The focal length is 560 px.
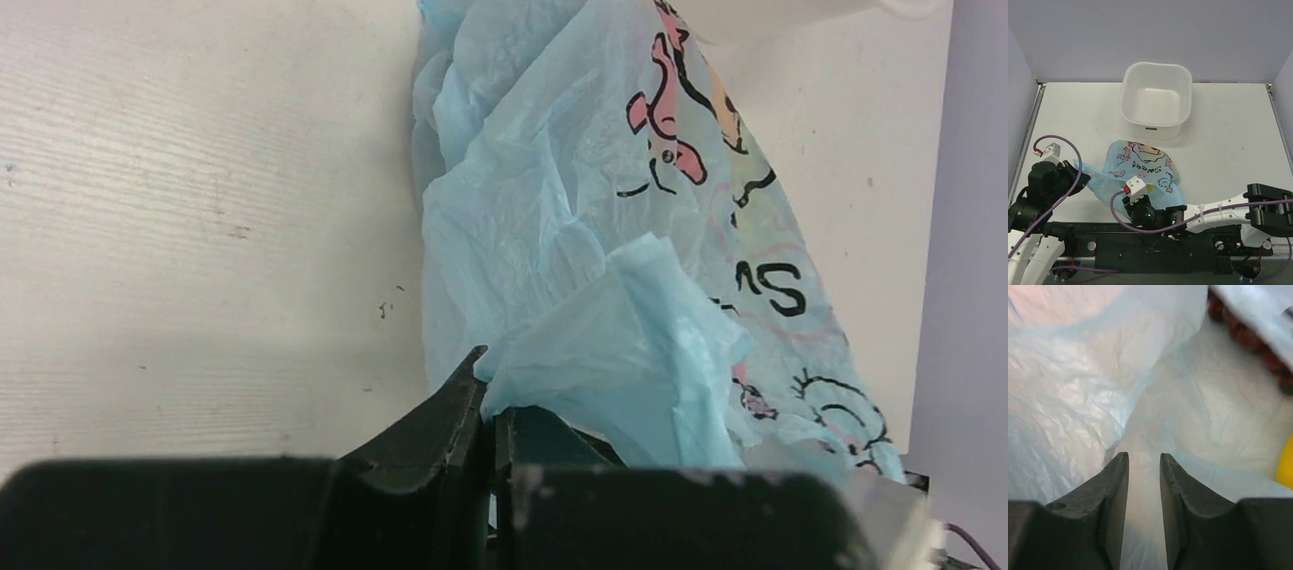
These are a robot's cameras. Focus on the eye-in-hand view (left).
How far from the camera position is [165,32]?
0.255 meters

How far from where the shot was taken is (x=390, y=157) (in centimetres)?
31.5

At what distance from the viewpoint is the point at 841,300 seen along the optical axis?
601 mm

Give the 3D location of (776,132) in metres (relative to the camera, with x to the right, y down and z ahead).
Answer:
(0.257, -0.144, 0.522)

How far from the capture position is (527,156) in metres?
0.213

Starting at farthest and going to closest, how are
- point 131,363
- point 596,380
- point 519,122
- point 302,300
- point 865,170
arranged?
1. point 865,170
2. point 302,300
3. point 131,363
4. point 519,122
5. point 596,380

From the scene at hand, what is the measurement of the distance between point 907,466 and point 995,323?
220mm

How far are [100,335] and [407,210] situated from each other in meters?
0.157

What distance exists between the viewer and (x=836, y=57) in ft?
1.894

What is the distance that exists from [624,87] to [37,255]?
0.255m

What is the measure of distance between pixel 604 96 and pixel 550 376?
16.4 centimetres

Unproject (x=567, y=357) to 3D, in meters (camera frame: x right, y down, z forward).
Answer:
(0.013, 0.014, 0.110)

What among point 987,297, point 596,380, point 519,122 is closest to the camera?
point 596,380

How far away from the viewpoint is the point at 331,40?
0.295m

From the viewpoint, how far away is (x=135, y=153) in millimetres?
250

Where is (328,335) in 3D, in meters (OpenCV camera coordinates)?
(-0.093, 0.027, 0.300)

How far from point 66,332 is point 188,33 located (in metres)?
0.142

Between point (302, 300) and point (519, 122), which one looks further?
point (302, 300)

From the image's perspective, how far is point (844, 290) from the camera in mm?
605

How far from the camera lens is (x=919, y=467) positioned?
2.410 ft

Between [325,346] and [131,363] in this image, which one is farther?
[325,346]

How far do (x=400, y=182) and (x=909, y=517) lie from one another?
0.273m

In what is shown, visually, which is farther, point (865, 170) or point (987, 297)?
point (987, 297)
